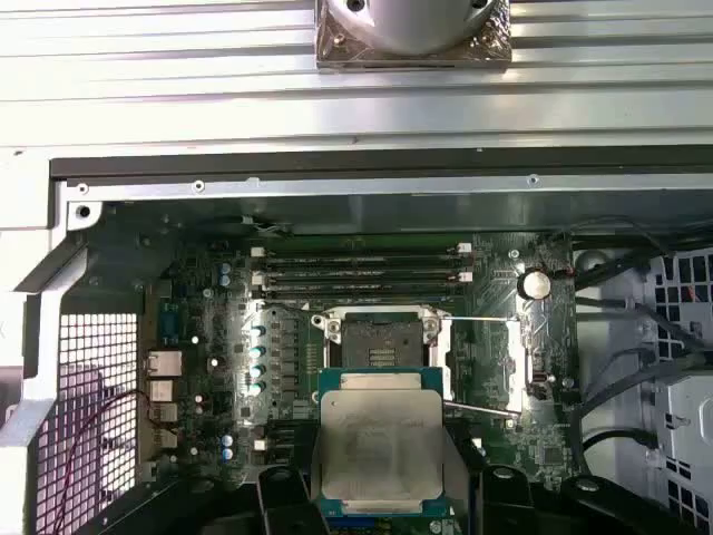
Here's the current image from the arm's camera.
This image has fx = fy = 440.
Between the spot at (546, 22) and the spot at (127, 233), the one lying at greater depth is the spot at (546, 22).
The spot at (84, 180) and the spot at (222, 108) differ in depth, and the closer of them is the spot at (84, 180).
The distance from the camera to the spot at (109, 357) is 26.0 centimetres.
